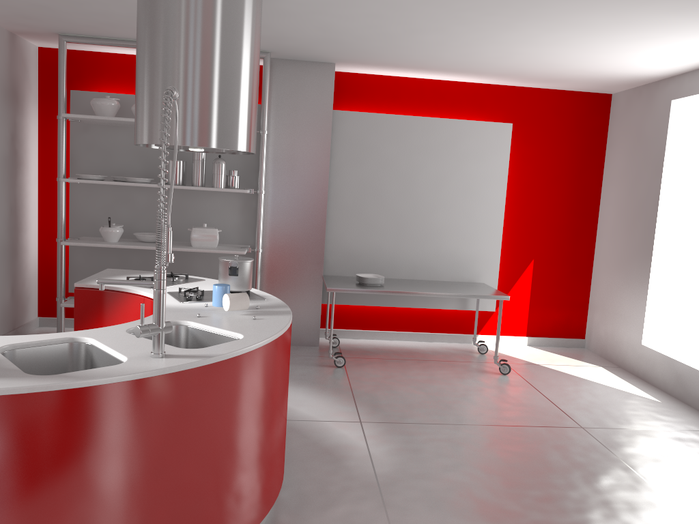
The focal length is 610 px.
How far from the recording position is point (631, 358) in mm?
5478

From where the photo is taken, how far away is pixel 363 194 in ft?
18.5

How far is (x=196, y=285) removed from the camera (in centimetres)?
351

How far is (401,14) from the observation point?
381cm

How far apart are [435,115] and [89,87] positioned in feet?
10.7

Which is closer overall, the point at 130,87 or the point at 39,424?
the point at 39,424

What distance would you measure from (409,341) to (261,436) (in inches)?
151

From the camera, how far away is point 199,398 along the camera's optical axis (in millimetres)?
2067

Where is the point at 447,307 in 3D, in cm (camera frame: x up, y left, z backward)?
(-44, -95, -585)

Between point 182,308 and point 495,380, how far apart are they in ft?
9.92

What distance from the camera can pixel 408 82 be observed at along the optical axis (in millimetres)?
5848

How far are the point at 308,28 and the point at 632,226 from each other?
135 inches

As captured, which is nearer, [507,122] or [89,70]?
[89,70]

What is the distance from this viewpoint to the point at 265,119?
203 inches

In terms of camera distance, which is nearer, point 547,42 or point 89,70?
point 547,42

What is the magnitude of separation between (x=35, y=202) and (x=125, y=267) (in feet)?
3.49

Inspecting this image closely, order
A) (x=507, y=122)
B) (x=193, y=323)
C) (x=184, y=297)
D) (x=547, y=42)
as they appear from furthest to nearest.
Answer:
(x=507, y=122)
(x=547, y=42)
(x=184, y=297)
(x=193, y=323)

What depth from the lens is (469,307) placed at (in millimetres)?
5873

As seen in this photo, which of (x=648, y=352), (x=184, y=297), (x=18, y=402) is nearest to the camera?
(x=18, y=402)

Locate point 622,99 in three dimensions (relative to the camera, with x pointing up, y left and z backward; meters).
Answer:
(1.57, -2.64, -5.86)

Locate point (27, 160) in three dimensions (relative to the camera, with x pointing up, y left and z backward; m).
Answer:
(0.91, 2.88, -5.41)

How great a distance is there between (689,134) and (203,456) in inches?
192

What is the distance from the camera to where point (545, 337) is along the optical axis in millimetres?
6299
